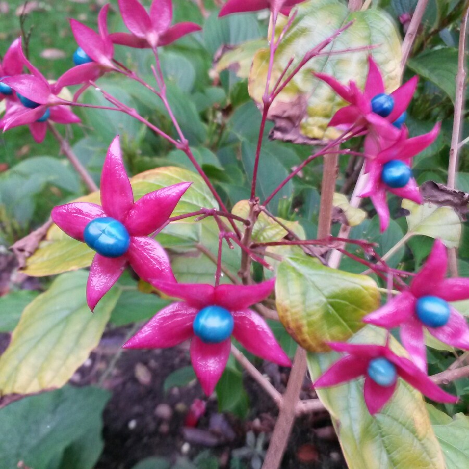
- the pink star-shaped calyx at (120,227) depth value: 4.3 inches
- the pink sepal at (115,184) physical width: 0.2 inches
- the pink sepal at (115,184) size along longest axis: 0.6 inches
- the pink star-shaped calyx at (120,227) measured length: 1.2 inches
